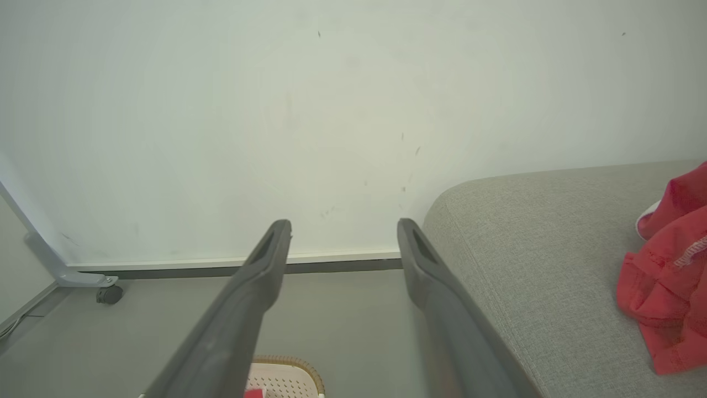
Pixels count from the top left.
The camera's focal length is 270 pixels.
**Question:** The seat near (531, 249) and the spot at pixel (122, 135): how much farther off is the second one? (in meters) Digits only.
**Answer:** 0.304

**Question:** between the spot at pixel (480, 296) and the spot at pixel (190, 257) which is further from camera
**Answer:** spot at pixel (190, 257)

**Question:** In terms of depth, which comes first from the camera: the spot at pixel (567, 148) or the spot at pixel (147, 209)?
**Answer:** spot at pixel (567, 148)

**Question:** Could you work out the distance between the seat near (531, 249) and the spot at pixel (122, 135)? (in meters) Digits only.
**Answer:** 0.832

